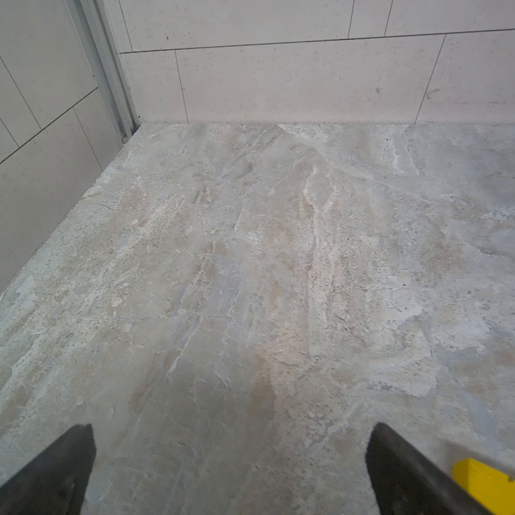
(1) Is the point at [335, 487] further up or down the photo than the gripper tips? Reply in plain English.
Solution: The point at [335, 487] is further down in the photo.
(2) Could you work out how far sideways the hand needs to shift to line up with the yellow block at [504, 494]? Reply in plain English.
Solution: The off-center distance of the yellow block at [504, 494] from the gripper centerline is 0.113 meters right.
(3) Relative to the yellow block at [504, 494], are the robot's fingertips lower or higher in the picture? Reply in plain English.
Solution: In the picture, the robot's fingertips appear higher than the yellow block at [504, 494].
